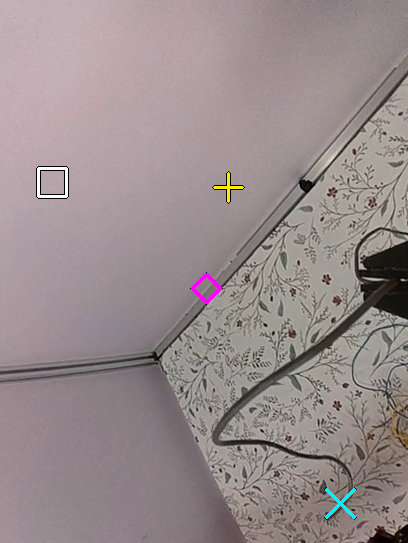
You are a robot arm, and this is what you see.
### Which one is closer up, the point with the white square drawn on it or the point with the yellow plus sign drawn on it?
The point with the white square drawn on it.

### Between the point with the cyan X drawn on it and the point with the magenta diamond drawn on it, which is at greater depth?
The point with the magenta diamond drawn on it.

